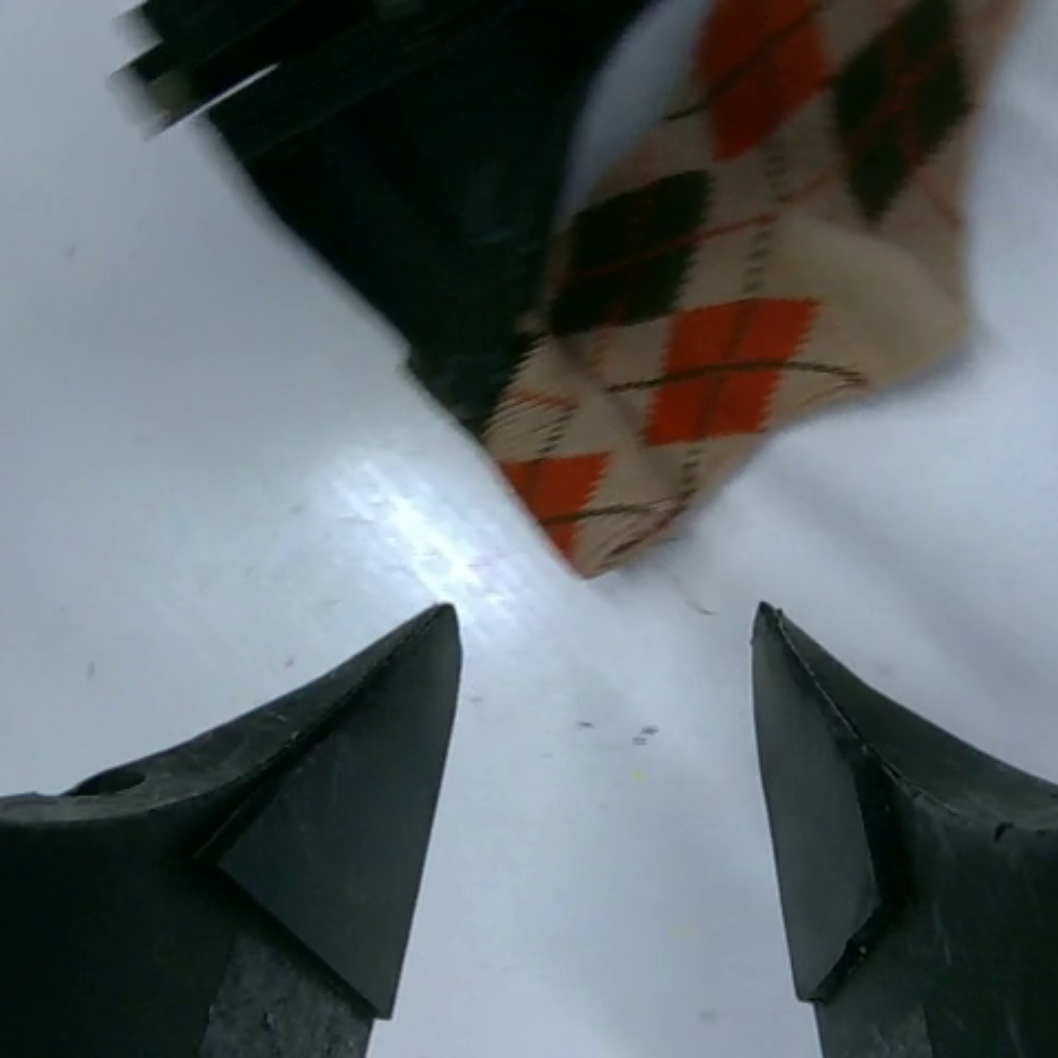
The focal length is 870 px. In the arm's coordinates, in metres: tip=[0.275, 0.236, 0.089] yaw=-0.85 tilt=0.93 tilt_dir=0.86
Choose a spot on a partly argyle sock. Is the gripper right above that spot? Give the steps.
Partly argyle sock: at (763, 265)
Going straight down, the gripper lands at: (673, 606)
Offset right in the image: about 0.024 m
Offset up in the image: about 0.084 m
Image right, in the arm's axes = (cos(yaw), sin(yaw)) = (cos(-0.85), sin(-0.85)) = (0.660, -0.751)
Image up, in the arm's axes = (-sin(yaw), cos(yaw)) = (0.751, 0.660)
Move = offset right * image right + offset up * image up = 0.024 * (0.660, -0.751) + 0.084 * (0.751, 0.660) = (0.079, 0.037) m
Target = tip + move = (0.275, 0.236) + (0.079, 0.037) = (0.354, 0.273) m
Length of the move = sqrt(0.079^2 + 0.037^2) = 0.087 m
Lined up (within 0.02 m)? 0.087 >= 0.02, so no
